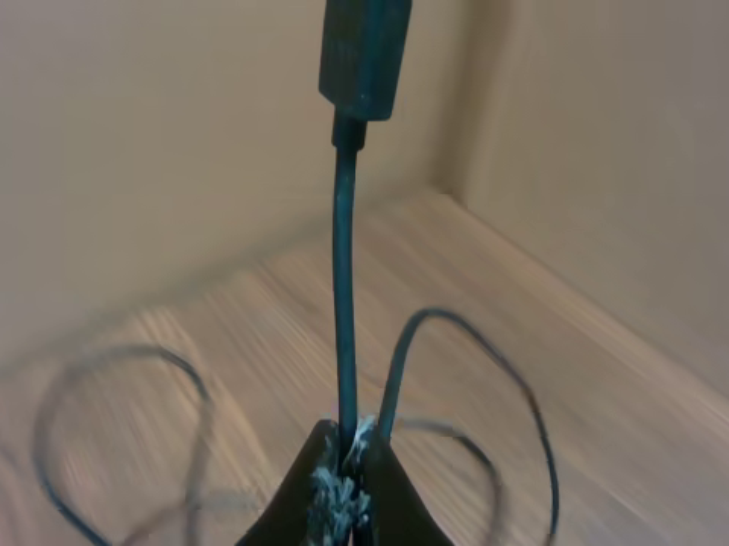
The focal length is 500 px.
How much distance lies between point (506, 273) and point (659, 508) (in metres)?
0.266

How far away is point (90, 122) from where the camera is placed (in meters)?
0.367

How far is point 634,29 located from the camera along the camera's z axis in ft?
1.351

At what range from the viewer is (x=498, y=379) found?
0.462 m

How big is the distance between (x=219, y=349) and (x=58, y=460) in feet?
0.503

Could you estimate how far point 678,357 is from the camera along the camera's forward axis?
0.492 m

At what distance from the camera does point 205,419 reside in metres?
0.416

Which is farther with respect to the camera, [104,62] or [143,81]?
[143,81]

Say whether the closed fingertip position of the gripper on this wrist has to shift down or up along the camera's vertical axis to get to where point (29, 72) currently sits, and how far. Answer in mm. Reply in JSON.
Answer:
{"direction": "up", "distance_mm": 169}

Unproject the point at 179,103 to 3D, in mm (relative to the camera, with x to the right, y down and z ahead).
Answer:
(-152, -139, 402)

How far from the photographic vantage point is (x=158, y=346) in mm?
464

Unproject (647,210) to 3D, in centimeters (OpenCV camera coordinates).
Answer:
(26.3, -5.9, 46.0)

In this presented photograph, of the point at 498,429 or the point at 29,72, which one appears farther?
the point at 498,429

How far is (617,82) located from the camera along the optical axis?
1.438 ft

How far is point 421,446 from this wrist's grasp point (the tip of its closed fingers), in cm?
33.8

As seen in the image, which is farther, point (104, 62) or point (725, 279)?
point (725, 279)

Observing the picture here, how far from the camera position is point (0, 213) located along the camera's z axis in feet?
1.195

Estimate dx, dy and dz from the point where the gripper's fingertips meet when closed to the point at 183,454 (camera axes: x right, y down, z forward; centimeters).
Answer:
(-14.4, 11.2, 29.7)

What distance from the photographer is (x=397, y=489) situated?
0.219ft

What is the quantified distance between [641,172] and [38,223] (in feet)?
1.705

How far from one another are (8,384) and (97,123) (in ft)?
0.806

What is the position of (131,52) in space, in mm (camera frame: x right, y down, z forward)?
(-171, -162, 357)

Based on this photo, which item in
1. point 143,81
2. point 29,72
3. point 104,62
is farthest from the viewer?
point 143,81

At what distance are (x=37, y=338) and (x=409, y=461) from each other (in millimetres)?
351

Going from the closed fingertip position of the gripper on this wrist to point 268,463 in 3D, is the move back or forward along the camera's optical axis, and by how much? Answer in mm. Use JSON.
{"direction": "forward", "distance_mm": 298}

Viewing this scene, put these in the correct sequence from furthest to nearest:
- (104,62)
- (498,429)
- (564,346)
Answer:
(564,346)
(498,429)
(104,62)

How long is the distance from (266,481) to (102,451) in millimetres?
136
